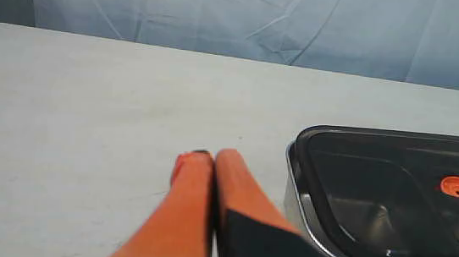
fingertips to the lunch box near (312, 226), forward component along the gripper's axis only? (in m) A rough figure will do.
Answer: 0.13 meters
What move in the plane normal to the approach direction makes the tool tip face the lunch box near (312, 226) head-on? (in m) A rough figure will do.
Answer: 0.07 meters right, then 0.13 meters down
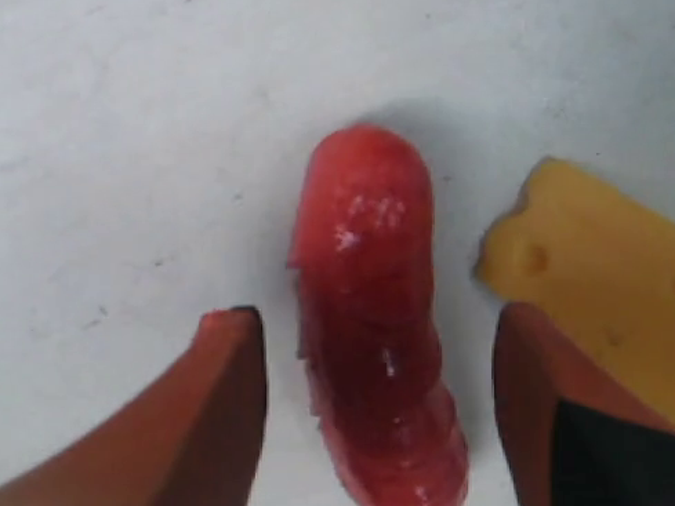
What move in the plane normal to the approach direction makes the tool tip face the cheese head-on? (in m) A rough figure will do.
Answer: 0.05 meters right, then 0.00 meters up
